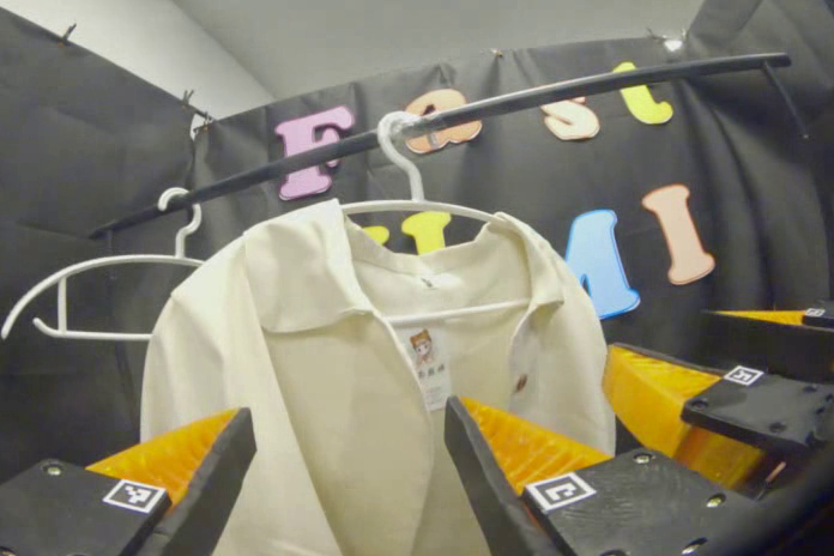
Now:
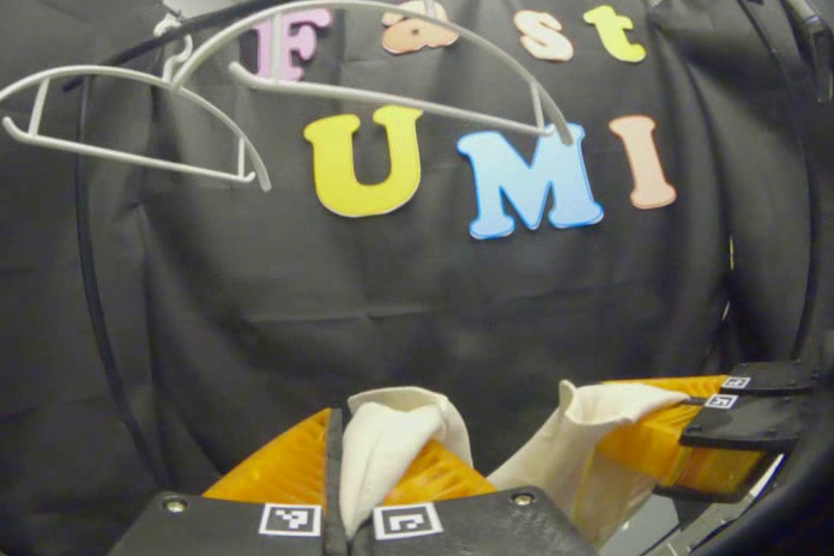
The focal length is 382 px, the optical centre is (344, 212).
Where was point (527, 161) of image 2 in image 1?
[562, 253]
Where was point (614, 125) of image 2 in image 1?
[646, 201]
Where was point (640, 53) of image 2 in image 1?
[667, 111]
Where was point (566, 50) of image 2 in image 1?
[591, 126]
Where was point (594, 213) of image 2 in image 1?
[631, 301]
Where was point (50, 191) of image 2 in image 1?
[94, 305]
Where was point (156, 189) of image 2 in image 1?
hidden
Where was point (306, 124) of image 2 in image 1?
hidden
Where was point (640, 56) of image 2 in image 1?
[667, 115]
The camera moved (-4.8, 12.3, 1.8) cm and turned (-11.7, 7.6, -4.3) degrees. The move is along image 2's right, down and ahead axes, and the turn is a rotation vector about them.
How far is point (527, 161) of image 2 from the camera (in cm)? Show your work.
Match in image 1: (562, 253)
Lens distortion: too large to triangulate
Depth by eye ~ 87.7 cm
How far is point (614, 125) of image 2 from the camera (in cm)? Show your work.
Match in image 1: (646, 201)
Lens distortion: too large to triangulate
Depth by eye ~ 81.7 cm
